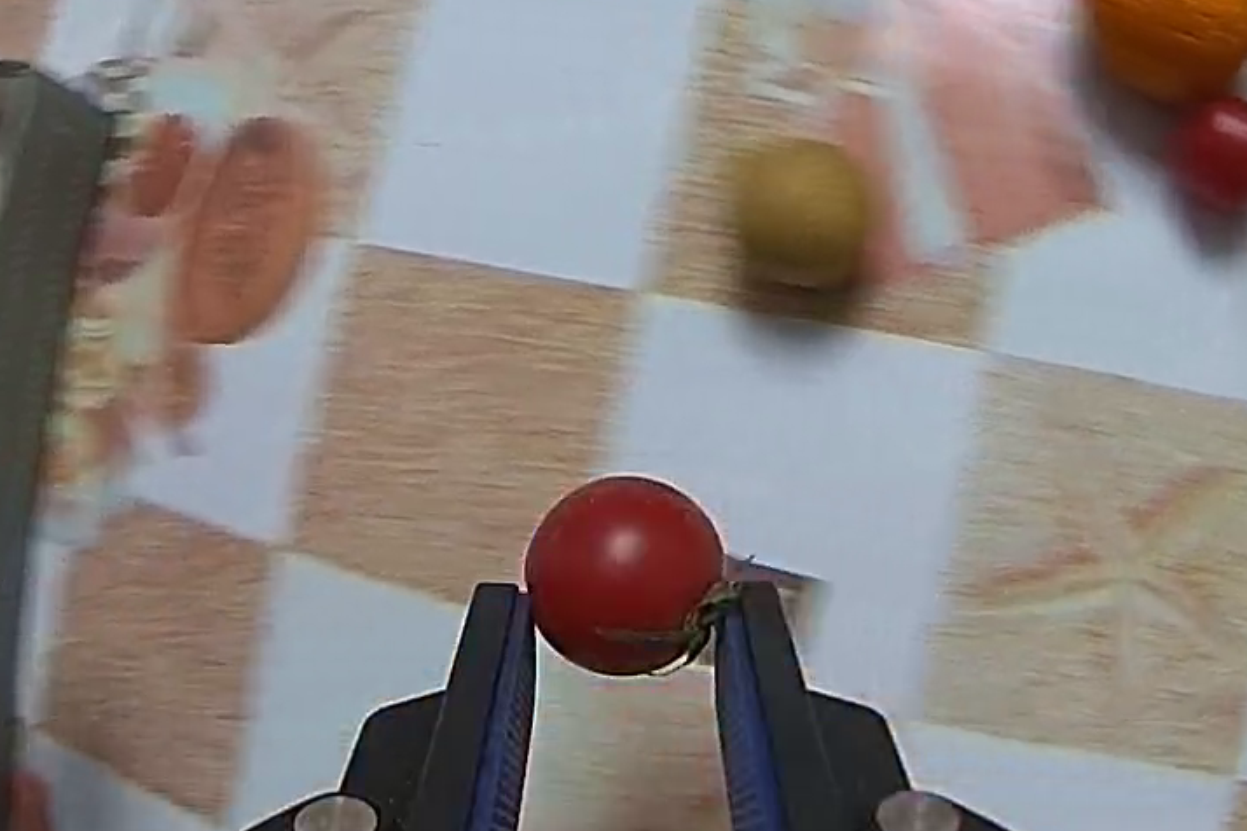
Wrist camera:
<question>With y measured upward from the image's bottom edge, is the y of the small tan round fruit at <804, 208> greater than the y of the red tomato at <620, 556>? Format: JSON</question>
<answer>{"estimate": "yes"}</answer>
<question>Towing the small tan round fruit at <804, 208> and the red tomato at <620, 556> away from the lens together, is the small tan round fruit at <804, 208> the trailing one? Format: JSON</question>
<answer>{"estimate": "no"}</answer>
